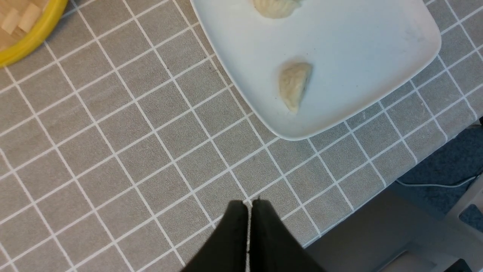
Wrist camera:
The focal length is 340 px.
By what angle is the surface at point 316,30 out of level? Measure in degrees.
0

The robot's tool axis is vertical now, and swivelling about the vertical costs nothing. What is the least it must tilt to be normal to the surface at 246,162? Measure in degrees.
0

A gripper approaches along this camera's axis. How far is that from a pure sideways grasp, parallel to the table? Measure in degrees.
82

